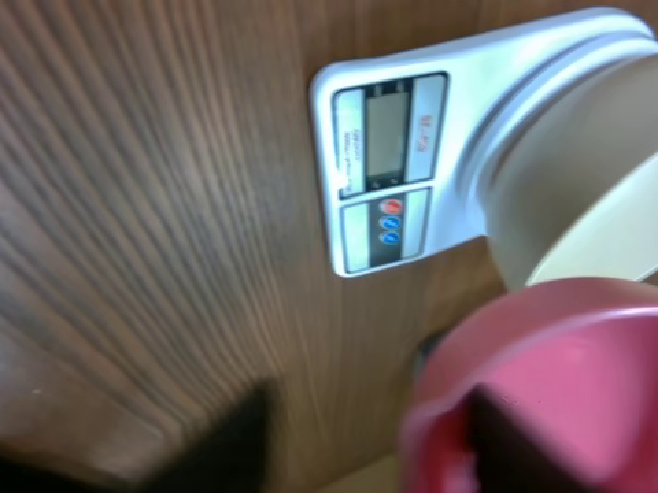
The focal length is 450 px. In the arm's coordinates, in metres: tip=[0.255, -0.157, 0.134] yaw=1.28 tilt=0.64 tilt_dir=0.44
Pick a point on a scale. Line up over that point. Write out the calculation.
Scale: pixel (425, 111)
Spot straight below the gripper: (210, 67)
Gap right in the image ≈ 0.088 m
Gap up in the image ≈ -0.032 m
Image right, in the arm's axes = (cos(yaw), sin(yaw)) = (cos(1.28), sin(1.28)) = (0.287, 0.958)
Image up, in the arm's axes = (-sin(yaw), cos(yaw)) = (-0.958, 0.287)
Move = gap right × image right + gap up × image up = 0.088 × (0.287, 0.958) + (-0.032) × (-0.958, 0.287) = (0.056, 0.075) m
New position = tip + move = (0.255, -0.157) + (0.056, 0.075) = (0.311, -0.082) m
Length of the move = √(0.056² + 0.075²) = 0.094 m
Lined up before the move (within 0.02 m)? 0.094 ≥ 0.02, so no
